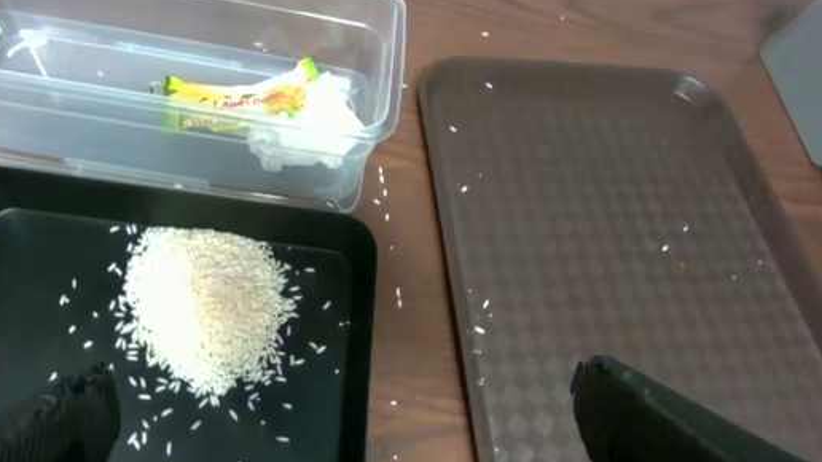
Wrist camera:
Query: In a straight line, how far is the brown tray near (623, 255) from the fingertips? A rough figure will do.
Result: Roughly 38 centimeters.
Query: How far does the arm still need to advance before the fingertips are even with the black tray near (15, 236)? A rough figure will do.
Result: 23 centimeters ahead.
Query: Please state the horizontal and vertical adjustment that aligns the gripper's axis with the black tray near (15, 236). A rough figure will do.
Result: Shift 22 centimeters to the left and 10 centimeters down.
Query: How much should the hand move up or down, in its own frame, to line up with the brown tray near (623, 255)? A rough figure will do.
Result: The TCP, moving up or down in the gripper's frame to center on the brown tray near (623, 255), needs to go 14 centimeters down.
